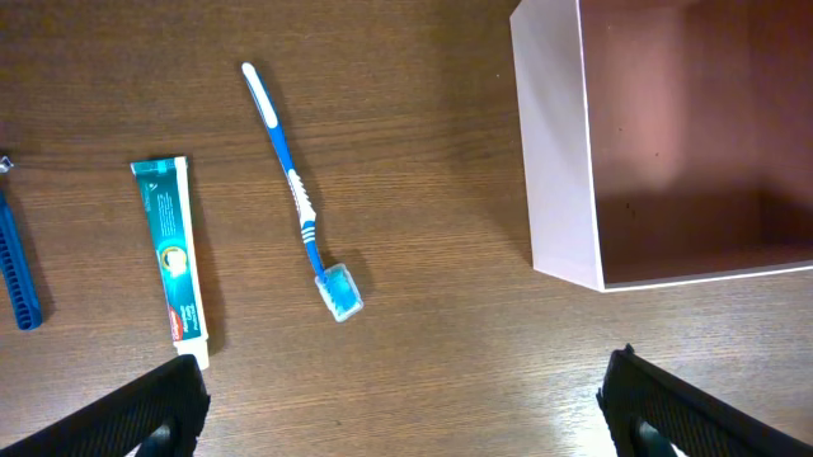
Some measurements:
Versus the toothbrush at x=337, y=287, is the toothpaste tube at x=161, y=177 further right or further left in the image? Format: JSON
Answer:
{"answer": "left"}
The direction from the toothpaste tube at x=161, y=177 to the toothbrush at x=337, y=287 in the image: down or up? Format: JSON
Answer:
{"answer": "down"}
